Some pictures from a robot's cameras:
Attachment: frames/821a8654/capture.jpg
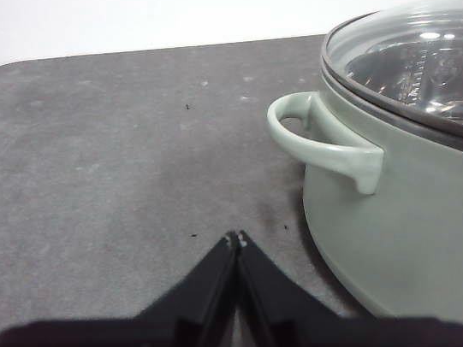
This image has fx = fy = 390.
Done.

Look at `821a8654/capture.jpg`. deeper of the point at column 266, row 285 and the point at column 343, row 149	The point at column 343, row 149.
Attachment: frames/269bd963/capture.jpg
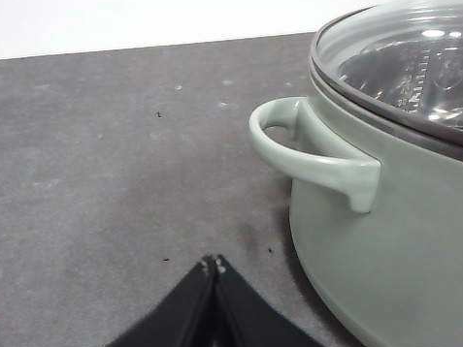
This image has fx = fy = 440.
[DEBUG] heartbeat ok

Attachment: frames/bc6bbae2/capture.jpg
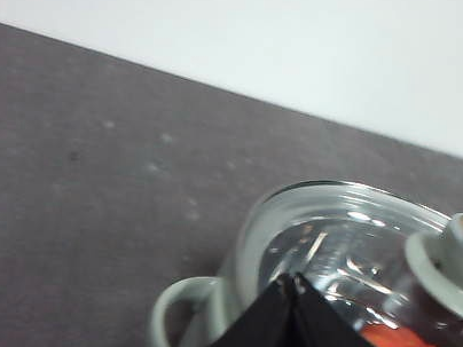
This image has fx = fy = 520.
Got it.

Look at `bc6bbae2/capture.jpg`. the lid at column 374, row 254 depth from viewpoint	0.369m.
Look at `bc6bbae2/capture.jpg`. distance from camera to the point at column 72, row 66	0.686m.
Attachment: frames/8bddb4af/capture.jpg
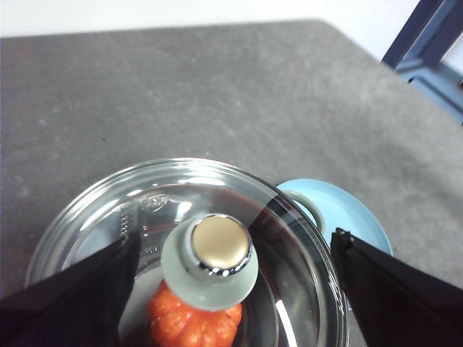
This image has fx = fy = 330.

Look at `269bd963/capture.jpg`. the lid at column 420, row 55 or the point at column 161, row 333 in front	The point at column 161, row 333.
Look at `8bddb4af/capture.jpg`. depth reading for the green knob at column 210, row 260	0.209m.
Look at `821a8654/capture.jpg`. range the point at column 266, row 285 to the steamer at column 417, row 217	0.107m.
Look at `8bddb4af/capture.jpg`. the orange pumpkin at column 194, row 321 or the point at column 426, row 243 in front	The orange pumpkin at column 194, row 321.
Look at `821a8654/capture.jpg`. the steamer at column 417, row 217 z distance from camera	0.171m.
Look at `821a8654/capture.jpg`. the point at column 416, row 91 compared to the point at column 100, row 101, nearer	The point at column 416, row 91.
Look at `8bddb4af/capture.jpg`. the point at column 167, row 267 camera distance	0.227m.
